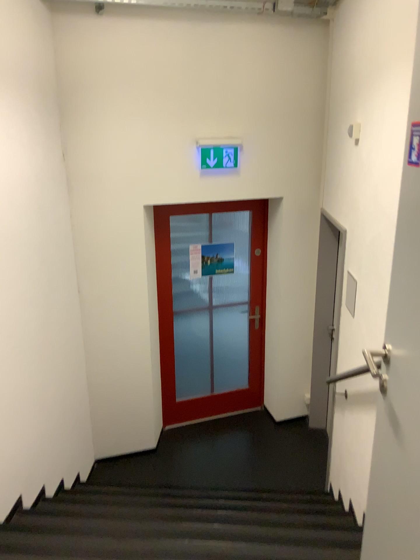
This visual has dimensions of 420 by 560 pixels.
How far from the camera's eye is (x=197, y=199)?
11.5 ft

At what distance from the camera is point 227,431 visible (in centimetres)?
425

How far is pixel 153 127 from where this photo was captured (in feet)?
10.8

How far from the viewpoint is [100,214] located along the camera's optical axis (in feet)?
10.9

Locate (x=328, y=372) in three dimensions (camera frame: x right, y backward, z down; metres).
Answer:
(1.01, -3.93, 0.83)

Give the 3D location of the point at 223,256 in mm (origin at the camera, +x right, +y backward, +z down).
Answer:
(124, -4094, -158)

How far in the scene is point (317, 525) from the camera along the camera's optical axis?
2.36 meters

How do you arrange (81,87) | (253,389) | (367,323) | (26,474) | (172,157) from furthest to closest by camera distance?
(253,389) > (172,157) > (81,87) > (26,474) > (367,323)

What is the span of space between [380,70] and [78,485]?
315 centimetres

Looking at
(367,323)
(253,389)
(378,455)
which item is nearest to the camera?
(378,455)

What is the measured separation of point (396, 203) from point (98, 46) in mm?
2421

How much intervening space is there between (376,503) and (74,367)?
261 centimetres

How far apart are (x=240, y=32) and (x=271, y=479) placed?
3.30 metres

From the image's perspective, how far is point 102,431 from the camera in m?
3.73

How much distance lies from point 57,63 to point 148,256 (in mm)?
1530

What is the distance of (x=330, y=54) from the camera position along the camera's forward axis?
3.34 meters

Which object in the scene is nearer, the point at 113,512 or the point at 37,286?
the point at 113,512

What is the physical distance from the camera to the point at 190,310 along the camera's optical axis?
4.22 meters

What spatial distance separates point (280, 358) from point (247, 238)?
3.66 ft

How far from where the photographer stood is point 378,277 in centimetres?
204

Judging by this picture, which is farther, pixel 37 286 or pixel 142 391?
pixel 142 391

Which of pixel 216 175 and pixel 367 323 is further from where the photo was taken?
pixel 216 175

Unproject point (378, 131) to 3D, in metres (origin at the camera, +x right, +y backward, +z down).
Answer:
(0.77, -2.10, -0.65)
